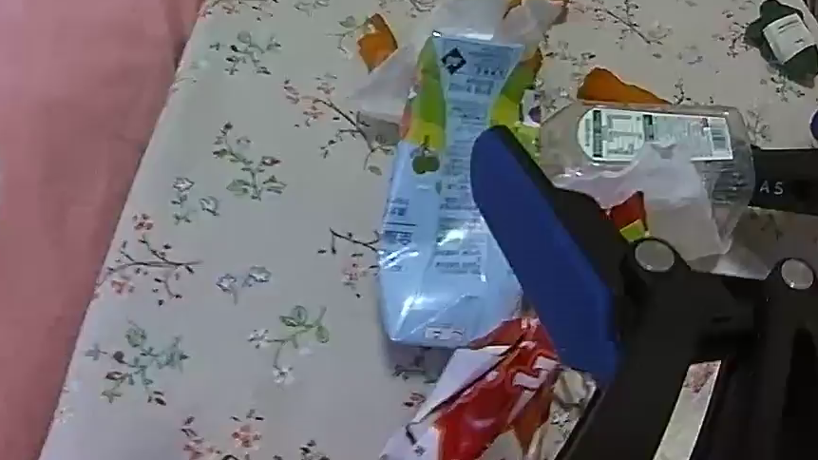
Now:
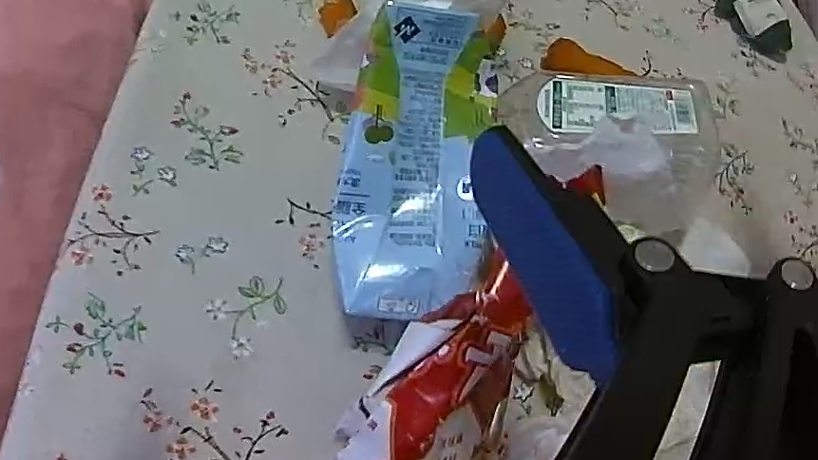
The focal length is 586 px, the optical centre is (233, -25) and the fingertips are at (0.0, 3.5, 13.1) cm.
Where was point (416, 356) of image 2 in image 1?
[463, 382]
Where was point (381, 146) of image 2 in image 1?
[428, 176]
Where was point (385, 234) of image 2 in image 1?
[431, 263]
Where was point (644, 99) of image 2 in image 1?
[681, 126]
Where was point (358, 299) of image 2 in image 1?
[403, 328]
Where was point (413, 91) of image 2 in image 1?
[459, 122]
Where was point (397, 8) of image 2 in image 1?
[444, 39]
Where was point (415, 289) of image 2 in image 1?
[461, 317]
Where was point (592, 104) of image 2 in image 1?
[631, 132]
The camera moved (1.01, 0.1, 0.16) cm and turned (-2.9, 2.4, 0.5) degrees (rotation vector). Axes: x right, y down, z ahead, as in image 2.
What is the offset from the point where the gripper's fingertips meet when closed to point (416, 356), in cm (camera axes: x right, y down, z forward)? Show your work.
Match in image 1: (463, 382)
Lens distortion: too large to triangulate
Depth ≈ 14.5 cm
Right of the camera ≈ 5.6 cm
Down from the camera ≈ 11.6 cm
From the fingertips = (right, down, depth) - fingertips = (5.6, 11.6, 14.5) - (0.0, 3.5, 13.1) = (5.6, 8.1, 1.4) cm
If I closed now, would that point be between the fingertips? no
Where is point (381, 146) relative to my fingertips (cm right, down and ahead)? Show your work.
Match in image 1: (428, 176)
Lens distortion: too large to triangulate
Depth ≈ 21.5 cm
Right of the camera ≈ 5.7 cm
Down from the camera ≈ 6.6 cm
From the fingertips = (right, down, depth) - fingertips = (5.7, 6.6, 21.5) - (0.0, 3.5, 13.1) = (5.7, 3.1, 8.4) cm
If I closed now, would that point be between the fingertips? no
